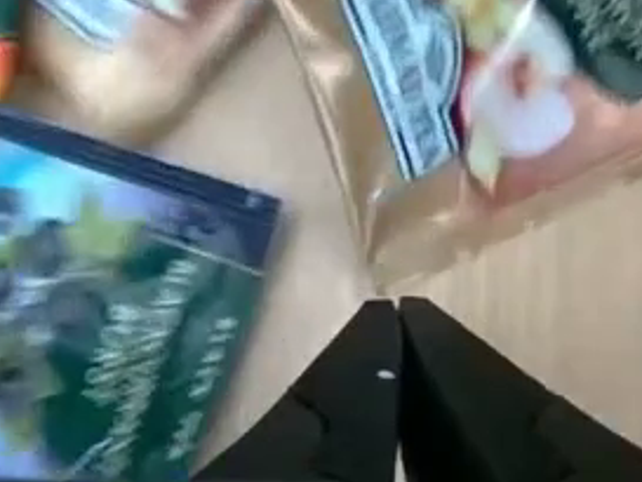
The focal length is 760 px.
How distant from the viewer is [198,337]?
0.424ft

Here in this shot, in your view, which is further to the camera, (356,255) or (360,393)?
(356,255)

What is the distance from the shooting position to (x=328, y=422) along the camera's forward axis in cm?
6.9

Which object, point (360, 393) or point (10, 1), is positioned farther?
point (10, 1)

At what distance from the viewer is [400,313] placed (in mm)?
102

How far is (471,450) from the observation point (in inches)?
2.80

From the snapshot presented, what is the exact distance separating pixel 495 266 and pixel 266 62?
2.14 inches

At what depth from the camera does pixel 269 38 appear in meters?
0.14

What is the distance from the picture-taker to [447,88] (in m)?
0.13

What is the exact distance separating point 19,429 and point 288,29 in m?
0.08

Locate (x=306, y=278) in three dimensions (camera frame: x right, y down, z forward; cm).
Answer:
(-0.2, 0.6, 13.0)

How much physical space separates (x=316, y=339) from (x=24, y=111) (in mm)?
68

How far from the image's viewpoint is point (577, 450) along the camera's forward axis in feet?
0.21

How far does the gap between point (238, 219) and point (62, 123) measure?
3.9 cm

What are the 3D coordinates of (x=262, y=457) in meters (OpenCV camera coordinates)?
(-0.005, 0.018, 0.063)

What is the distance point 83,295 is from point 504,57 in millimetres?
83

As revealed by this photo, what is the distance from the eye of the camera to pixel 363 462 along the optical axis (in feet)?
0.20

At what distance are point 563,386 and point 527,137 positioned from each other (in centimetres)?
4.1

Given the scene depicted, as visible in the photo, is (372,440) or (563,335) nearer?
(372,440)

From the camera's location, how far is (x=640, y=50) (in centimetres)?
12.7

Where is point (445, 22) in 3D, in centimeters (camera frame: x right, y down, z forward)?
(2.1, -3.7, 12.6)
